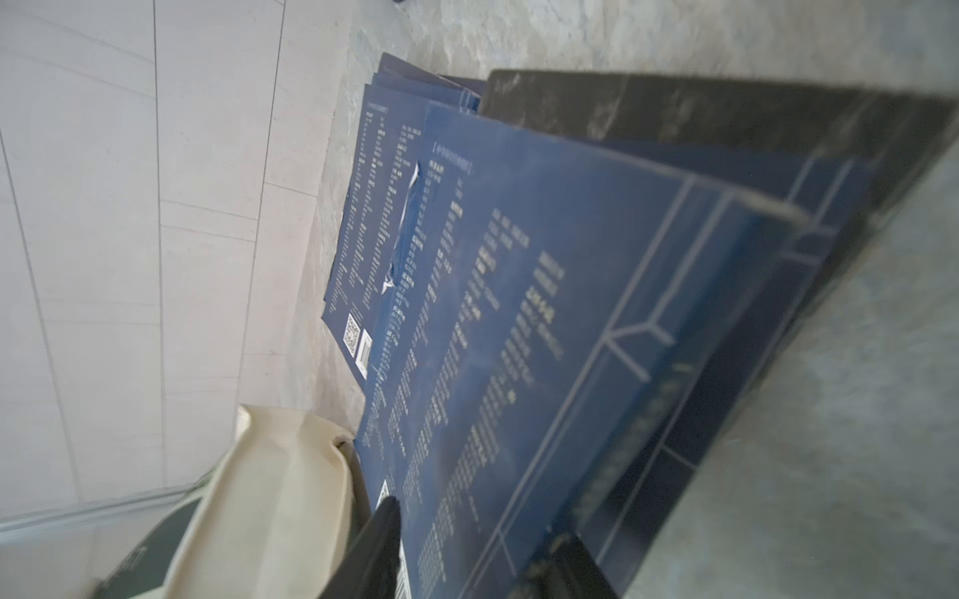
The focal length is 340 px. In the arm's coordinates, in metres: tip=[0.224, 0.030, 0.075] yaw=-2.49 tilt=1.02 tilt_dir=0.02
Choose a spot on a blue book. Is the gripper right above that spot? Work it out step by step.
Blue book: pixel (487, 377)
Going straight down, the gripper lands at: (469, 503)
Gap right in the picture: about 0.007 m
Gap up in the picture: about 0.034 m
Picture right, in the arm's axes = (cos(yaw), sin(yaw)) = (cos(-2.49), sin(-2.49)) = (-0.795, -0.606)
Picture up, in the arm's axes = (-sin(yaw), cos(yaw)) = (0.606, -0.795)
Move = gap right * picture right + gap up * picture up = 0.007 * (-0.795, -0.606) + 0.034 * (0.606, -0.795) = (0.015, -0.031) m
Target = tip + move = (0.224, 0.030) + (0.015, -0.031) = (0.239, -0.001) m
Length of the move = sqrt(0.015^2 + (-0.031)^2) = 0.034 m
Lined up (within 0.02 m)? 0.034 >= 0.02, so no
